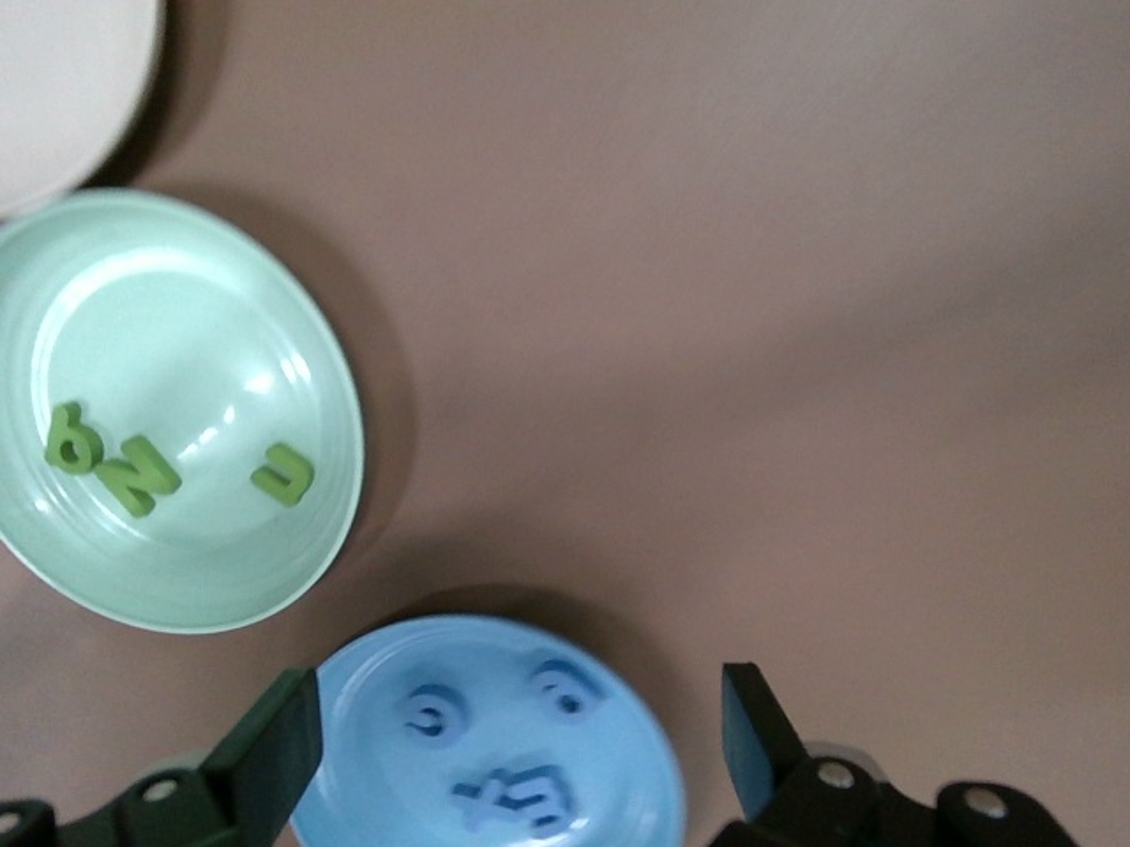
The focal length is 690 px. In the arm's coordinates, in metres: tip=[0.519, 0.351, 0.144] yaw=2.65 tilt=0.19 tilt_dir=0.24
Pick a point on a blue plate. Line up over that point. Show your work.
Blue plate: at (481, 733)
Spot straight below the gripper: (587, 483)
Offset right in the image ≈ -0.052 m
Offset up in the image ≈ -0.130 m
Image right, in the arm's axes = (cos(yaw), sin(yaw)) = (cos(2.65), sin(2.65)) = (-0.882, 0.472)
Image up, in the arm's axes = (-sin(yaw), cos(yaw)) = (-0.472, -0.882)
Move = offset right × image right + offset up × image up = -0.052 × (-0.882, 0.472) + (-0.130) × (-0.472, -0.882) = (0.107, 0.090) m
New position = tip + move = (0.519, 0.351) + (0.107, 0.090) = (0.626, 0.441) m
Distance to move = √(0.107² + 0.090²) = 0.140 m
Lined up to begin with (within 0.02 m)? 0.140 ≥ 0.02, so no
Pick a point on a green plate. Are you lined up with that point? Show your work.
Green plate: at (147, 316)
Spot straight below the gripper: (587, 483)
Offset right in the image ≈ -0.195 m
Offset up in the image ≈ 0.075 m
Image right, in the arm's axes = (cos(yaw), sin(yaw)) = (cos(2.65), sin(2.65)) = (-0.882, 0.472)
Image up, in the arm's axes = (-sin(yaw), cos(yaw)) = (-0.472, -0.882)
Move = offset right × image right + offset up × image up = -0.195 × (-0.882, 0.472) + 0.075 × (-0.472, -0.882) = (0.137, -0.158) m
New position = tip + move = (0.519, 0.351) + (0.137, -0.158) = (0.656, 0.193) m
Distance to move = √(0.137² + (-0.158)²) = 0.209 m
Lined up (within 0.02 m)? 0.209 ≥ 0.02, so no
